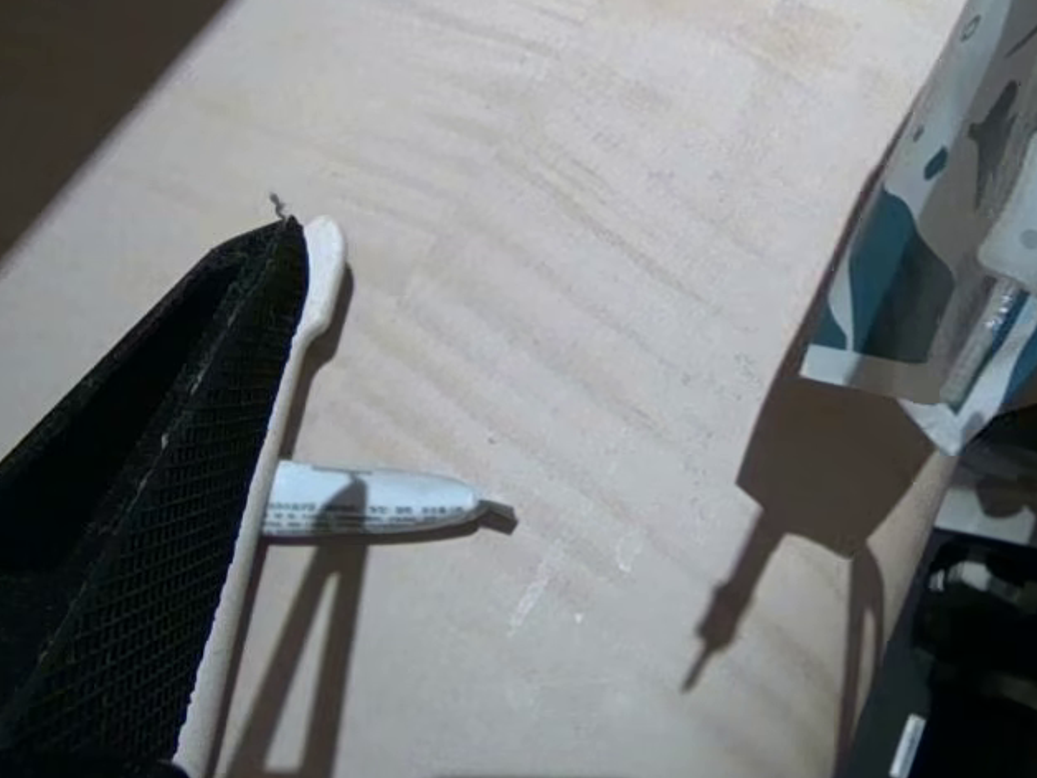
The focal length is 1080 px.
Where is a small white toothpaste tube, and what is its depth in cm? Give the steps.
Location: (326, 501)
Edge pixels: (268, 499), (484, 499)
Apparent size = 484 − 268 = 216 px
Physical size ≈ 4.1 cm
Distance from the camera = focal length × physical size / apparent size = 1080 × 4.1 / 216 = 20.5 cm
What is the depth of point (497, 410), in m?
0.228
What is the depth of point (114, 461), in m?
0.088
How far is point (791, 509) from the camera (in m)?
0.227
